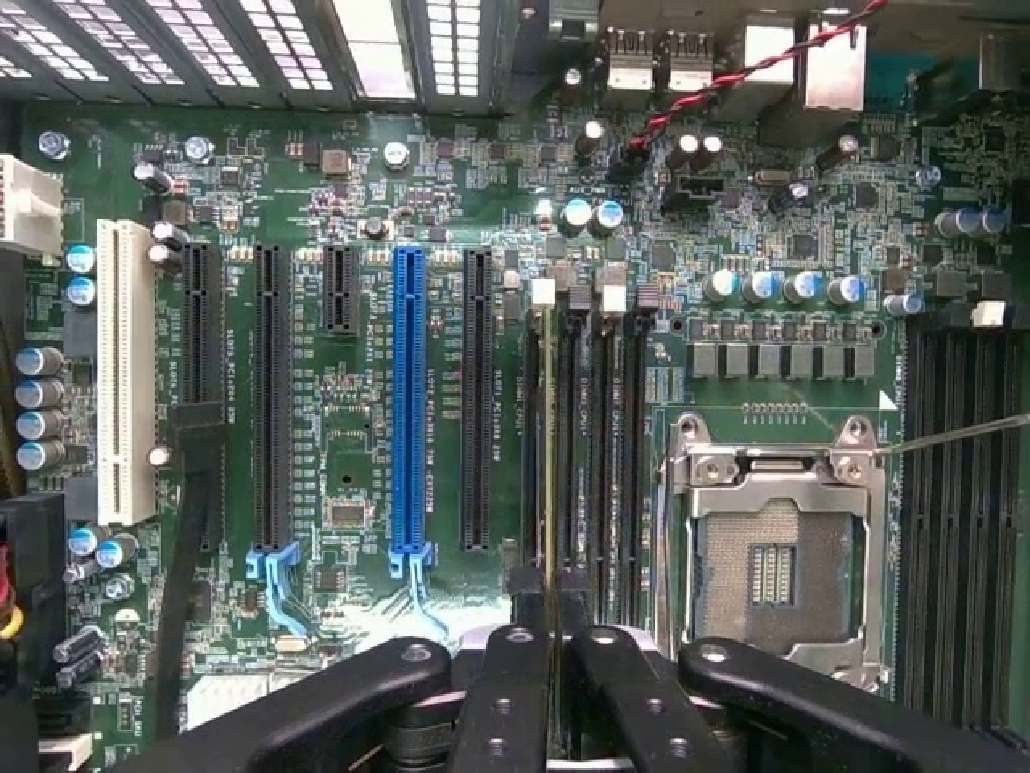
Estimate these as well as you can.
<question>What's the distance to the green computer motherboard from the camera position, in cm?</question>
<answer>Its depth is about 20.3 centimeters.</answer>
